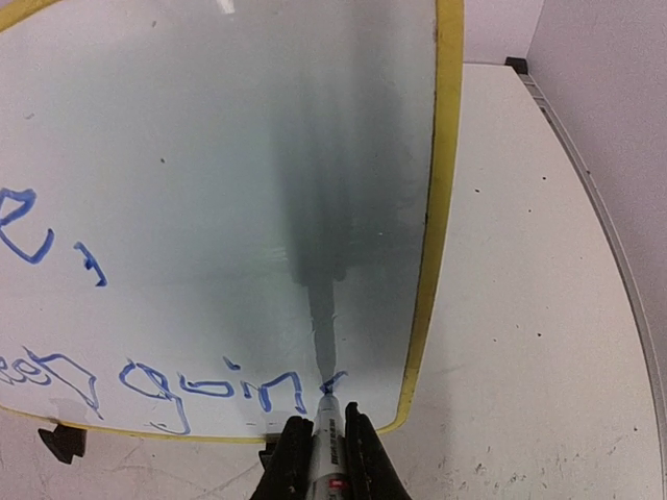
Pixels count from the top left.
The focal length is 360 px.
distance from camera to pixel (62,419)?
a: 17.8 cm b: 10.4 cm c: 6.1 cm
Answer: a: 17.8 cm
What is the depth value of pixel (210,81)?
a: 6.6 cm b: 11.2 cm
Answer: a: 6.6 cm
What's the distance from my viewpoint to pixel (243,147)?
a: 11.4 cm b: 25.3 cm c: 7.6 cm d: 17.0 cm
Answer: c: 7.6 cm
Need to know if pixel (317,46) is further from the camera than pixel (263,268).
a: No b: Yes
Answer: a: No
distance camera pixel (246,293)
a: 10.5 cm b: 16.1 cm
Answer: a: 10.5 cm
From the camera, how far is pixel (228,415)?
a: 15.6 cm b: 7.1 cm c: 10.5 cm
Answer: a: 15.6 cm
